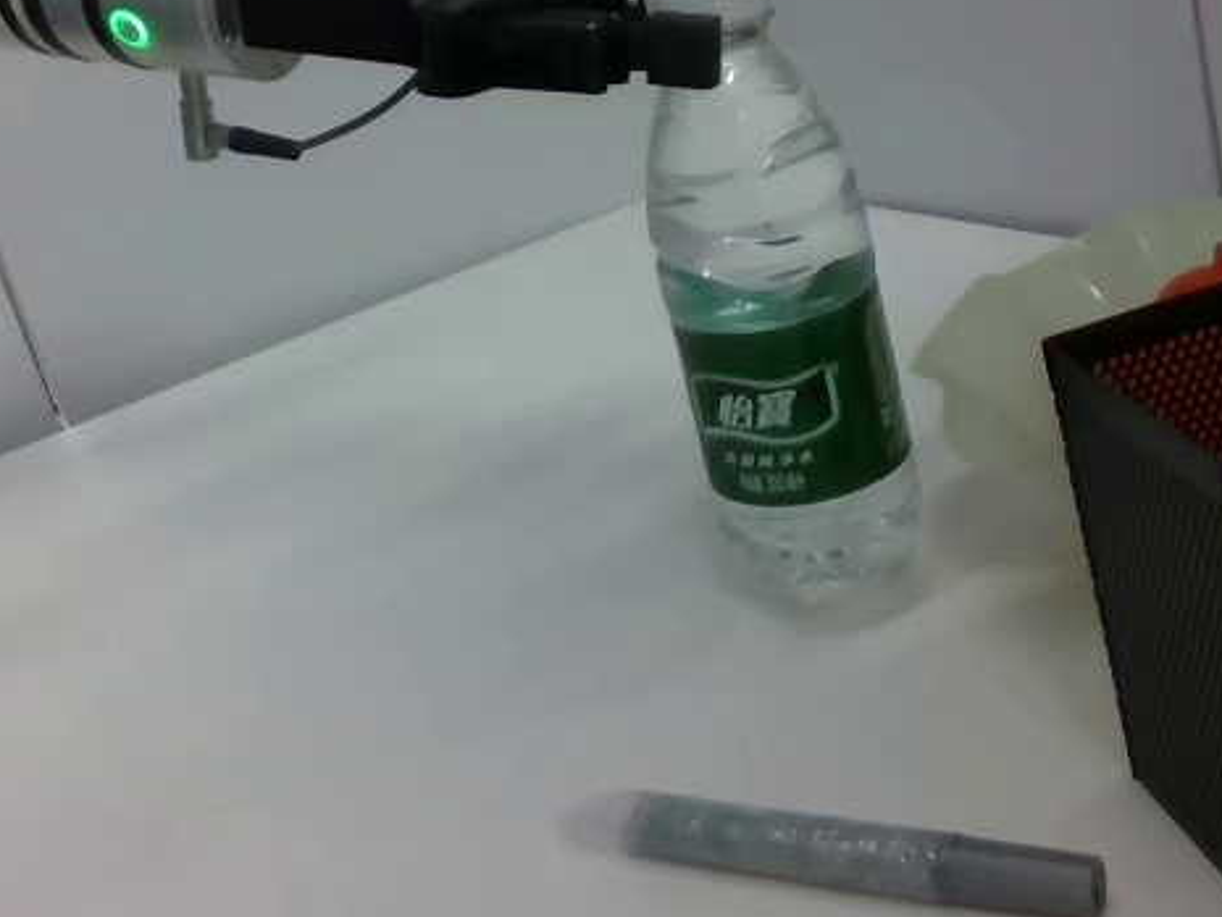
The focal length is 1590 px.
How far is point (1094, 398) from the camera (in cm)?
31.7
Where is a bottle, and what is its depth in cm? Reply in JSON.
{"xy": [758, 214], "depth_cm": 43.2}
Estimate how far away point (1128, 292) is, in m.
0.53
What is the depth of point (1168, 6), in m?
0.63
